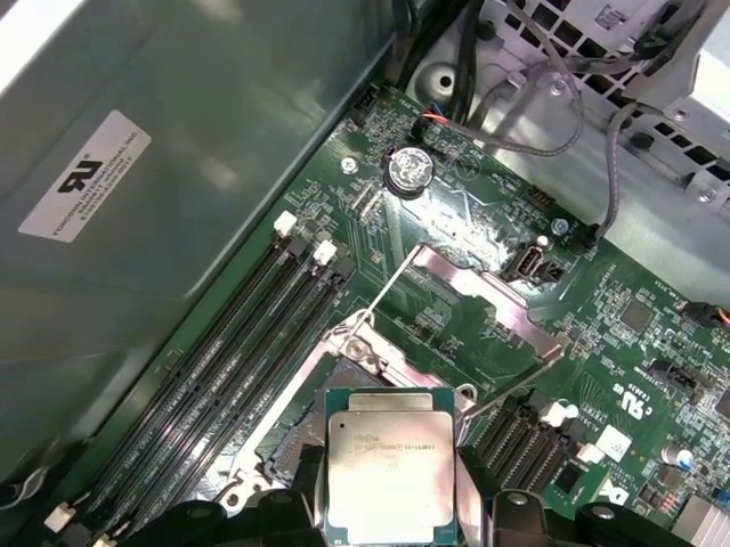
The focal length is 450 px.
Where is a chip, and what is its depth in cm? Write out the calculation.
Pixel: (637, 316)
Edge pixels: (629, 327), (643, 304)
Size in pixels = sqrt((643 - 629)**2 + (327 - 304)**2) = 27 px
Physical size ~ 1.3 cm
Depth = focal length * physical size / size in pixels = 450 * 1.3 / 27 = 21.7 cm
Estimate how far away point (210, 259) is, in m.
0.19
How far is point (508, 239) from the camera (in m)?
0.21
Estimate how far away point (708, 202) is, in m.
0.23
